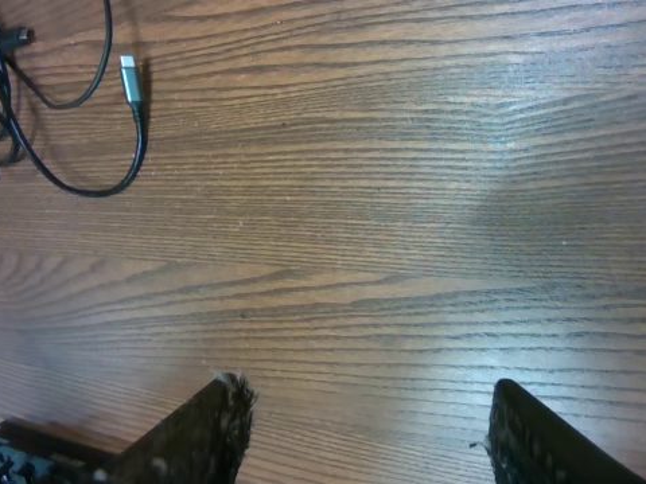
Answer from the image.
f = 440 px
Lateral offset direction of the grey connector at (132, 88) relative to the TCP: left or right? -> left
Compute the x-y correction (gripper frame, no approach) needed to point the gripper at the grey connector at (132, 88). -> left: 0.161 m and up: 0.044 m
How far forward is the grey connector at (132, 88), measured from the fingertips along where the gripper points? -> 0.227 m
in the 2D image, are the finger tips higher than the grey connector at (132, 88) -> no
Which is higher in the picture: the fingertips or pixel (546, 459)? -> the fingertips
